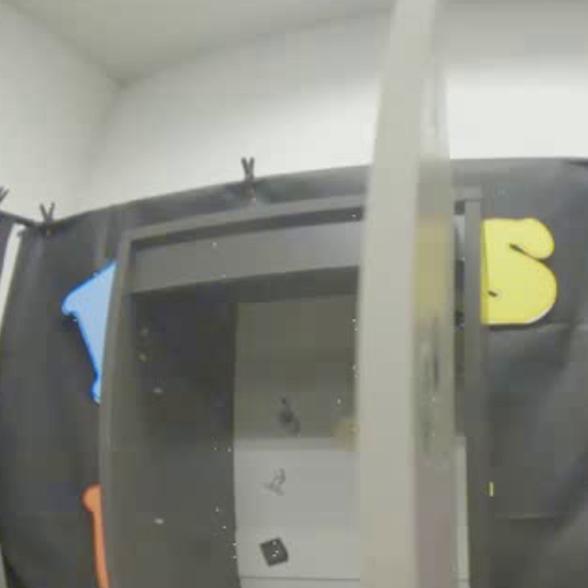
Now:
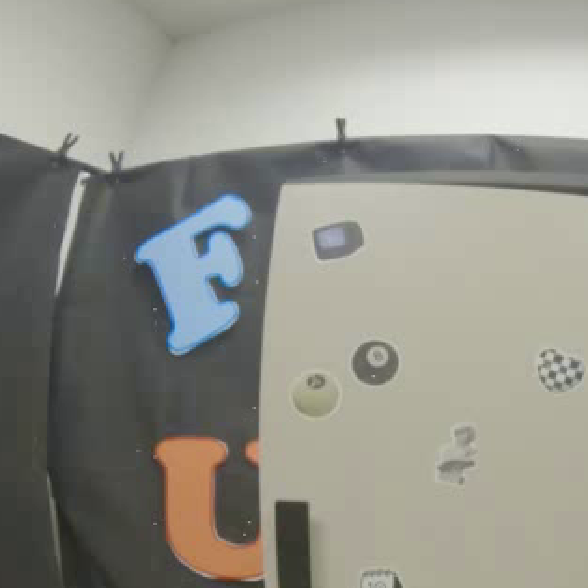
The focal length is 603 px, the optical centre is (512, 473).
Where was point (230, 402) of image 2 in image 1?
[149, 447]
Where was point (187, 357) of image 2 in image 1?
[109, 403]
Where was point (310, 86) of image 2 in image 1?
[245, 125]
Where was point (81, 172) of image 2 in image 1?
[15, 225]
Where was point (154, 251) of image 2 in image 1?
[79, 300]
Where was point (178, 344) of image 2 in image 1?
[100, 391]
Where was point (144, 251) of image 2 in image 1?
[70, 301]
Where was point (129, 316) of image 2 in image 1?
[58, 365]
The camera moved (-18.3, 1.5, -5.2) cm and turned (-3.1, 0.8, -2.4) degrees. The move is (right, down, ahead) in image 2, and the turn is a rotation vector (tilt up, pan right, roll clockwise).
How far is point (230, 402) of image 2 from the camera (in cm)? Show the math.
In image 1: (149, 447)
Lens distortion: too large to triangulate
Depth ≈ 105.1 cm
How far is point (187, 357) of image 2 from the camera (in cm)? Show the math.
In image 1: (109, 403)
Lens distortion: too large to triangulate
Depth ≈ 104.4 cm
